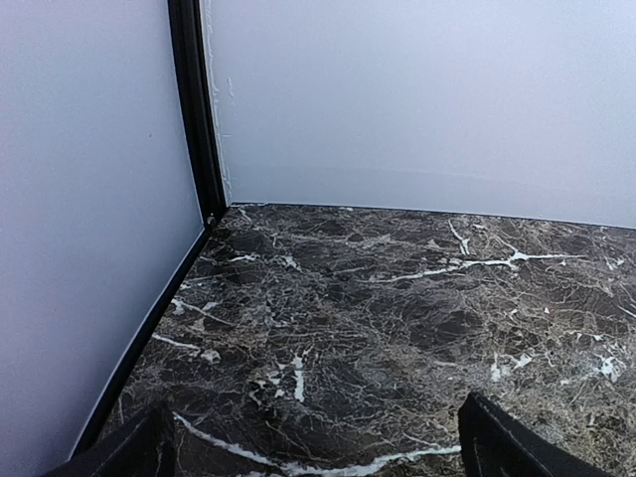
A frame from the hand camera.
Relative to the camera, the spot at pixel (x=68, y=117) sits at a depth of 21.4 cm.
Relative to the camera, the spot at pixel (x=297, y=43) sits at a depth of 35.7 cm.
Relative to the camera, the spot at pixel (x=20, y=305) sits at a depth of 17.0 cm.
